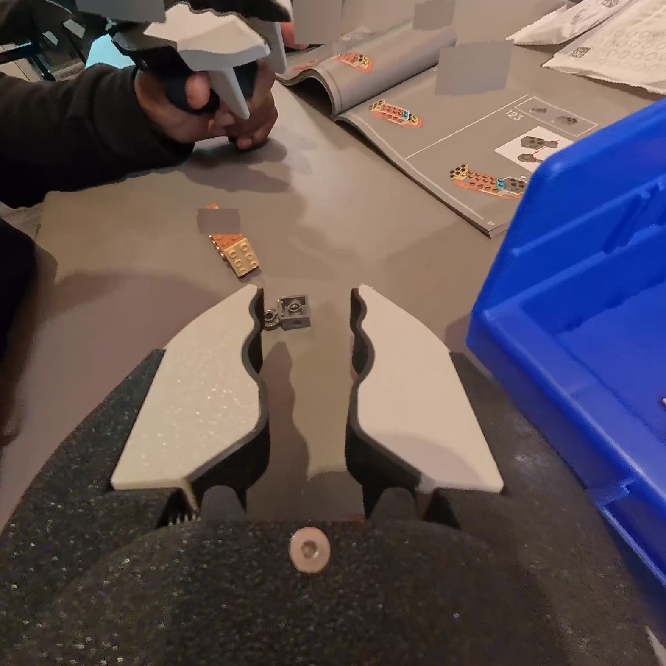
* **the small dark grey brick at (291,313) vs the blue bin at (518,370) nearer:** blue bin
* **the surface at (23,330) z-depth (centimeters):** 23
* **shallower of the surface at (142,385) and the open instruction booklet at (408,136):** surface at (142,385)
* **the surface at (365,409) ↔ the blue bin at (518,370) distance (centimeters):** 7
